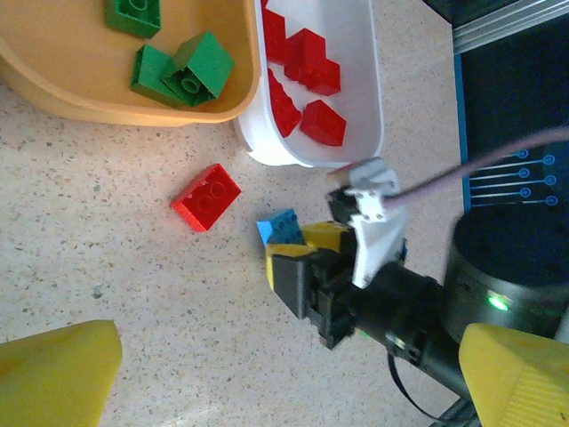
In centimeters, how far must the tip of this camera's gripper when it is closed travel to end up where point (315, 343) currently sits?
30.3

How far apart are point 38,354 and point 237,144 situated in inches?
10.53

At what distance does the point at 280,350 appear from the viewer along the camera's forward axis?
0.342m

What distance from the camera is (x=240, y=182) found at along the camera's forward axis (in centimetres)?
32.1

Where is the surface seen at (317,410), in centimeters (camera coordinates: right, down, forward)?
(3.6, 21.3, 37.1)

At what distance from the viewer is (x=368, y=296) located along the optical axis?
237mm

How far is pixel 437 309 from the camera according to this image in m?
0.217

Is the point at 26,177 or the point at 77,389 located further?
the point at 26,177

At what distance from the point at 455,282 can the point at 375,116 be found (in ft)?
0.802

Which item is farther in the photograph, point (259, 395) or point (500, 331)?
point (259, 395)

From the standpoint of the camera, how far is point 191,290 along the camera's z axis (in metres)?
0.282

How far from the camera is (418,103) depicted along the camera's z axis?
0.568 meters

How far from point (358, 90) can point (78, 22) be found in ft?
0.872

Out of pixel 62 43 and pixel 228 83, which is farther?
pixel 228 83

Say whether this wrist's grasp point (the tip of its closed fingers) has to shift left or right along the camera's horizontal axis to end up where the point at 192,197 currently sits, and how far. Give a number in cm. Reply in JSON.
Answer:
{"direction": "left", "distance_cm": 7.1}

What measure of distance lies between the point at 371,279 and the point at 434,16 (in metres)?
0.605

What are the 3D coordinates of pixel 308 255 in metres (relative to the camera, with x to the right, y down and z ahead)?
(0.018, 0.032, 0.258)

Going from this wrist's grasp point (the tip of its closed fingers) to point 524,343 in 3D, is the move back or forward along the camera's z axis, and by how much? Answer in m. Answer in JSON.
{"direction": "back", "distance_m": 0.017}

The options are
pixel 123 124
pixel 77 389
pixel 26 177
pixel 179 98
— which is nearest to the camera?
pixel 77 389

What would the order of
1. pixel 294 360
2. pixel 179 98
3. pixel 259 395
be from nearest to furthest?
pixel 179 98
pixel 259 395
pixel 294 360

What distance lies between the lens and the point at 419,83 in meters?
0.575

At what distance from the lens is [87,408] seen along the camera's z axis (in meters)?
0.081

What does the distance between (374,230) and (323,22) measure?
0.288 m

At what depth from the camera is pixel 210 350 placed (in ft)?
0.953

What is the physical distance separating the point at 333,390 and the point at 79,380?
0.367 metres

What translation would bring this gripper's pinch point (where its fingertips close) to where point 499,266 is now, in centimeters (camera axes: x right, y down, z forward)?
(9.1, -1.1, 5.5)

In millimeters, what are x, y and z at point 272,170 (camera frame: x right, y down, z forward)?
(-12, -43, 348)
